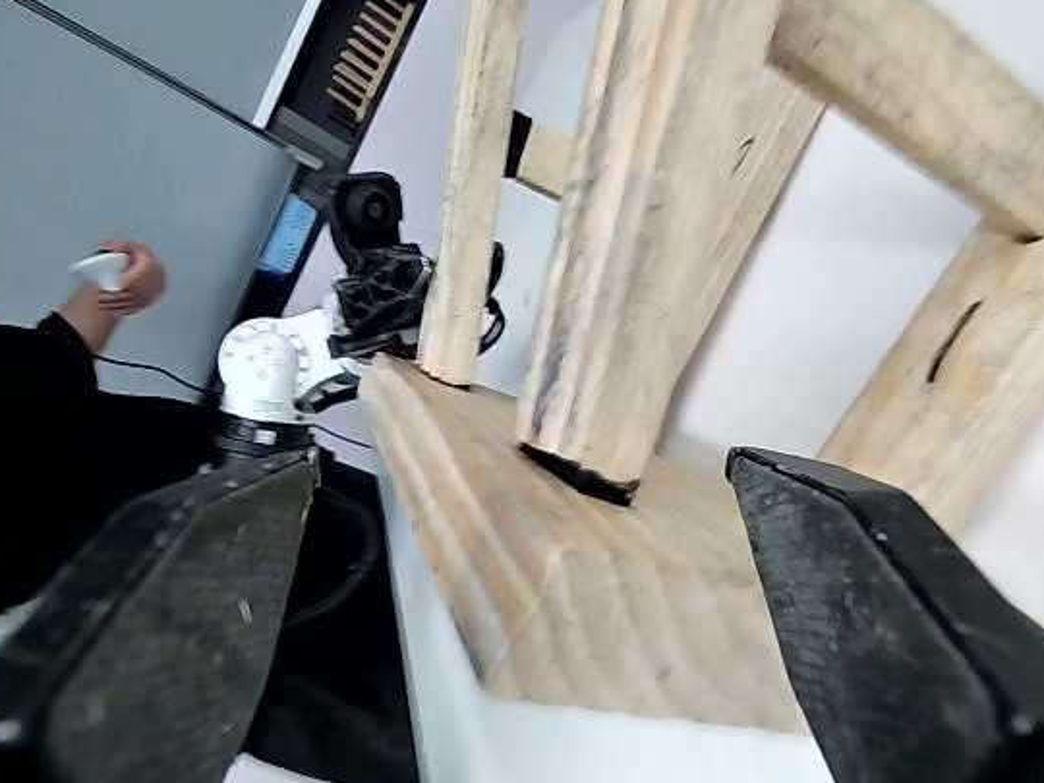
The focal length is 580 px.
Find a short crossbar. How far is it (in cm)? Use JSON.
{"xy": [927, 80], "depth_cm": 14.0}
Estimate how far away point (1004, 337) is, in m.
0.159
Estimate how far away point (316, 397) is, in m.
0.410
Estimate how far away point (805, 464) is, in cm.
8.6
